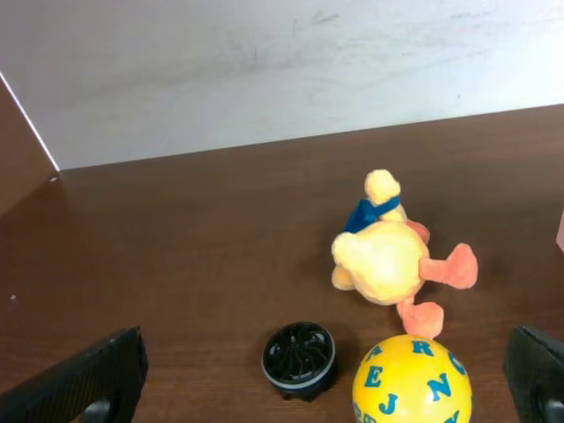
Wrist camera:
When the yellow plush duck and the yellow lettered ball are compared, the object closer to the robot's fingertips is the yellow lettered ball.
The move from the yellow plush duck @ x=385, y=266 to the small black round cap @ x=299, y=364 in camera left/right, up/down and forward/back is 2.5 inches to the left, 2.5 inches down and 1.1 inches back.
